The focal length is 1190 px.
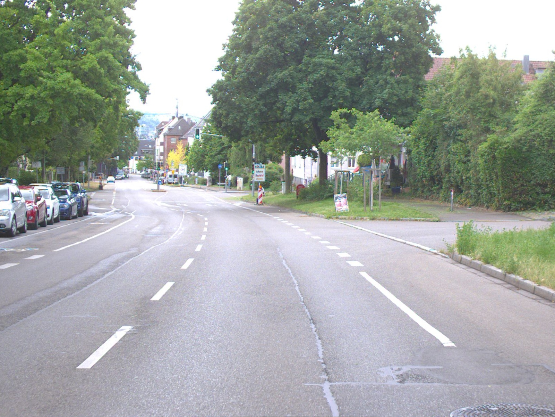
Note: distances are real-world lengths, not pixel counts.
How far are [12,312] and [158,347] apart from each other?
361 cm

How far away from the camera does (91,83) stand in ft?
186

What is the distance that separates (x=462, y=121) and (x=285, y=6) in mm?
20443

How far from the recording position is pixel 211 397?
8.65 meters

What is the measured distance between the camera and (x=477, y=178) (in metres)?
55.3

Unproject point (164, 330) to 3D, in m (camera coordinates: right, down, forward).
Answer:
(-1.20, 1.29, 12.73)

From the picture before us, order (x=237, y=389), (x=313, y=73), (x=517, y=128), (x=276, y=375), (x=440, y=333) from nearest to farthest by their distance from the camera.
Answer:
(x=237, y=389)
(x=276, y=375)
(x=440, y=333)
(x=517, y=128)
(x=313, y=73)

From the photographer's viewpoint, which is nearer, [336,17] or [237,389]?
[237,389]

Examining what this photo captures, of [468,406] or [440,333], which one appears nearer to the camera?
[468,406]

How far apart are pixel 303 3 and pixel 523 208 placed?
30708 mm

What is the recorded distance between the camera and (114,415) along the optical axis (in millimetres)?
7929

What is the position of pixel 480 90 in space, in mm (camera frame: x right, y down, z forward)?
(8897, -5115, 51982)

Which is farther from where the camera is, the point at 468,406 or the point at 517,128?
the point at 517,128

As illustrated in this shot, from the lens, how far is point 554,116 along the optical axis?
156 ft

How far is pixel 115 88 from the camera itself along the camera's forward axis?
58.9 metres

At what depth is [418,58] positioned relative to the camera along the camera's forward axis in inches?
2914

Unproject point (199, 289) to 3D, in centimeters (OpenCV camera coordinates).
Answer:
(-117, 120, 1775)

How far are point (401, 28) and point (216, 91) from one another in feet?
40.0

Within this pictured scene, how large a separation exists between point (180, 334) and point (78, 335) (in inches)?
41.1

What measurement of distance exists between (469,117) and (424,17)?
1715 centimetres

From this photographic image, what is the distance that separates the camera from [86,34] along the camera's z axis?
5865cm

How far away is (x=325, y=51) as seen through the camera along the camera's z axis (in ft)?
233

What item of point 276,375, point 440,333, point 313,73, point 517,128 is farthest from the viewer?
point 313,73
